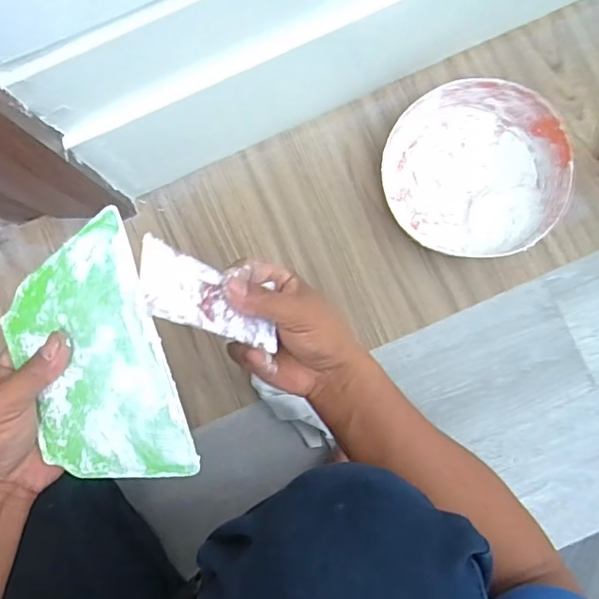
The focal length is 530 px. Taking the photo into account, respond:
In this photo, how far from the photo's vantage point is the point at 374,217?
66.4 centimetres

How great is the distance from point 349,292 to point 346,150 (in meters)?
0.177

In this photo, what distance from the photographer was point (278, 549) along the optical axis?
0.252 metres

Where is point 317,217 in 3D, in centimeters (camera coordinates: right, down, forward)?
(2.3, -10.3, 66.6)

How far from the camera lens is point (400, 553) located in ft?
0.815

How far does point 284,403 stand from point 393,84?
16.67 inches

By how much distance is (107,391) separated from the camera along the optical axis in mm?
347

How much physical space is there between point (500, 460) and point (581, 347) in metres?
0.166

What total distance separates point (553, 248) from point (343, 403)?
1.298 ft

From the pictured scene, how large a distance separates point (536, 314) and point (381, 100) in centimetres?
32.6

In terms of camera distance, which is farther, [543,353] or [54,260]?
[543,353]

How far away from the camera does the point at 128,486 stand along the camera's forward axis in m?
0.632

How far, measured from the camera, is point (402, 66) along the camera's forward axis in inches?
26.13

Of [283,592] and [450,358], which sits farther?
[450,358]

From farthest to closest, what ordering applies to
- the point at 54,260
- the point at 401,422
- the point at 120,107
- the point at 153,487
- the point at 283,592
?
the point at 153,487, the point at 120,107, the point at 401,422, the point at 54,260, the point at 283,592

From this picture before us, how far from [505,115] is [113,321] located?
542 millimetres

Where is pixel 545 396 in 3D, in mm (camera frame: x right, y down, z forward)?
(296, 117, 640)

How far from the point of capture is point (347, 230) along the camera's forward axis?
2.177ft

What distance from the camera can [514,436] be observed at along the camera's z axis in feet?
2.099

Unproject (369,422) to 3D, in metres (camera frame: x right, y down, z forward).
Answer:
(0.055, 0.096, 0.415)

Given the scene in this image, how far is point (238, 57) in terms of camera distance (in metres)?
0.519

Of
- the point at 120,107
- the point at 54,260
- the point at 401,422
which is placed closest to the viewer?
the point at 54,260
